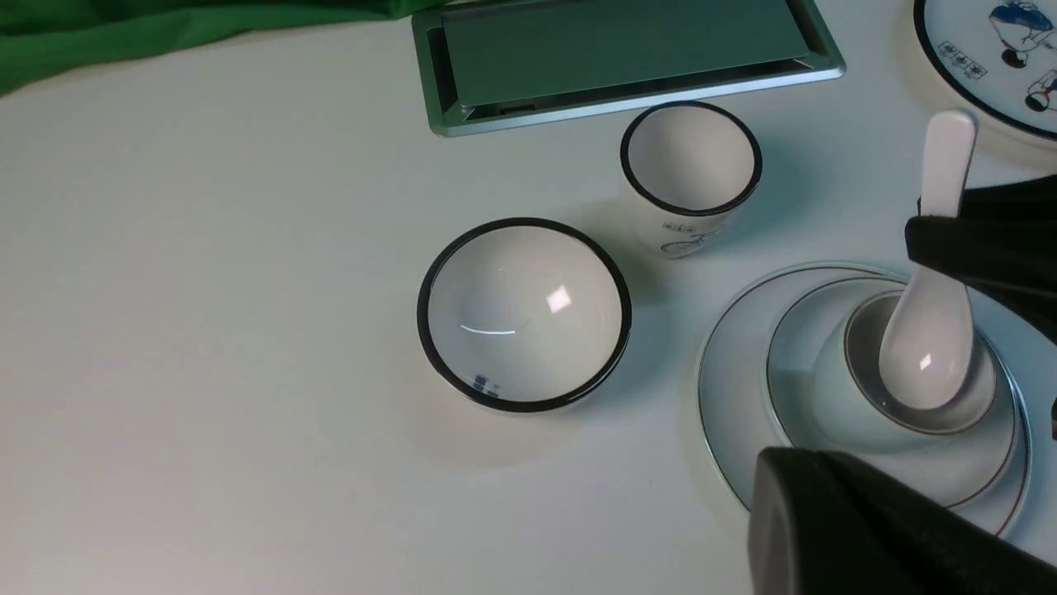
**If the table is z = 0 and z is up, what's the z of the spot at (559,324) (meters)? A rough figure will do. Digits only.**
0.02

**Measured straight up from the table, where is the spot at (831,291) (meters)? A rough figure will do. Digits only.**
0.04

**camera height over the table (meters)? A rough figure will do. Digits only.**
0.41

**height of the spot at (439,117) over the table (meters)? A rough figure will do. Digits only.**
0.00

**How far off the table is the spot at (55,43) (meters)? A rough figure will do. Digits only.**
0.03

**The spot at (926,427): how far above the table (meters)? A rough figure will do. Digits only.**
0.08

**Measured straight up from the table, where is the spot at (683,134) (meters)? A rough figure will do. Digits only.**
0.07

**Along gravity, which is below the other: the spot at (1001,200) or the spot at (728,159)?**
spot at (728,159)

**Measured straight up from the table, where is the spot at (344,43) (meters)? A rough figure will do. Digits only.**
0.00

